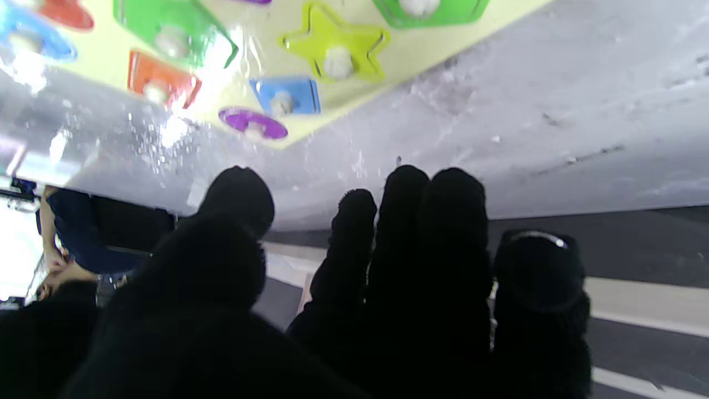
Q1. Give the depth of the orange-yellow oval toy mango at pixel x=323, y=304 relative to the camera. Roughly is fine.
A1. I don't see the orange-yellow oval toy mango anywhere in the frame.

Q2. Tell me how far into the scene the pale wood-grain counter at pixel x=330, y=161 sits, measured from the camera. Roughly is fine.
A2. I don't see a pale wood-grain counter.

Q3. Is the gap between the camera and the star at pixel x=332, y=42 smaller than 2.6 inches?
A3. Nope

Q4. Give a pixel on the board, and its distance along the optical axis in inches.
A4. x=399, y=55, 5 inches

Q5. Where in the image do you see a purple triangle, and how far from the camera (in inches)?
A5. This image doesn't seem to have a purple triangle in it.

